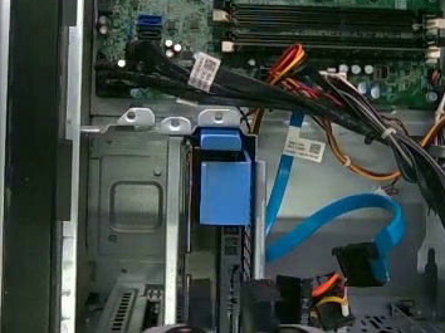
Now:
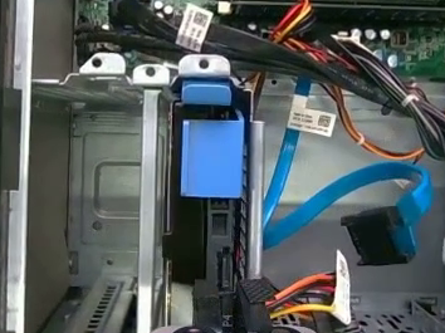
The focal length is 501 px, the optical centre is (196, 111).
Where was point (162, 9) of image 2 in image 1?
[172, 47]
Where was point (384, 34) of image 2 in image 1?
[367, 69]
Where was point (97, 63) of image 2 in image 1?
[131, 116]
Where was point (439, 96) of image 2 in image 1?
[416, 122]
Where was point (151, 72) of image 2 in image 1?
[175, 123]
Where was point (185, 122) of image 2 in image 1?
[203, 164]
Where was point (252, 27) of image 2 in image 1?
[251, 63]
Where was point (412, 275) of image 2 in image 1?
[393, 281]
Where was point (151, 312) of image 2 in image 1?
[175, 318]
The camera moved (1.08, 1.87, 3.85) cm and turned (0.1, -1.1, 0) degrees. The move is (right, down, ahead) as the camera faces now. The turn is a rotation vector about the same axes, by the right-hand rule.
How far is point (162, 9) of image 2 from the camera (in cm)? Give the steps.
Same point in image 1: (172, 47)
Lens distortion: small
With the camera's turn undone = (172, 47) rotated by (-0.1, 1.1, 0) degrees = (182, 48)
Shift in y = 48 - 9 = 39 px
Pixels from centre = 48 - 111 = -63 px
Depth = (focal length * move down - pixels from centre * move ahead) / shift = (501 * 1.87 - (-63) * 3.85) / 39 = (936.87 - (-242.55)) / 39 = 1179.42 / 39 = 30.2 cm
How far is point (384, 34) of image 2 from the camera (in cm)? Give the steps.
Same point in image 1: (367, 69)
Lens distortion: small
With the camera's turn undone = (367, 69) rotated by (-0.1, 1.1, 0) degrees = (378, 70)
Shift in y = 70 - 34 = 36 px
Pixels from centre = 70 - 111 = -41 px
Depth = (focal length * move down - pixels from centre * move ahead) / shift = (501 * 1.87 - (-41) * 3.85) / 36 = (936.87 - (-157.85)) / 36 = 1094.72 / 36 = 30.4 cm
